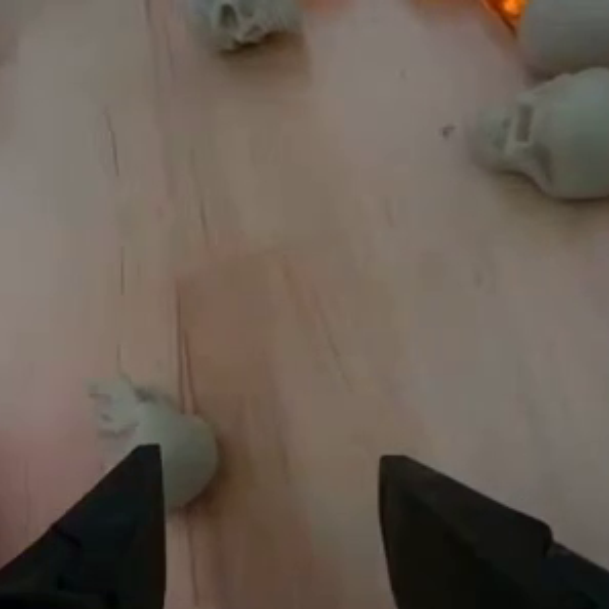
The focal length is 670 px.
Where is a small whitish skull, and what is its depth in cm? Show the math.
Position in the image: (566, 136)
Endpoints: (543, 84), (581, 197)
Apparent size = sqrt((581 - 543)**2 + (197 - 84)**2) = 119 px
Real size ~ 2.2 cm
Distance = focal length * real size / apparent size = 670 * 2.2 / 119 = 12.4 cm
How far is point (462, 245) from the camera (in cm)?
13.5
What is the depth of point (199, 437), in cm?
12.8
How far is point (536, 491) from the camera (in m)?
0.113
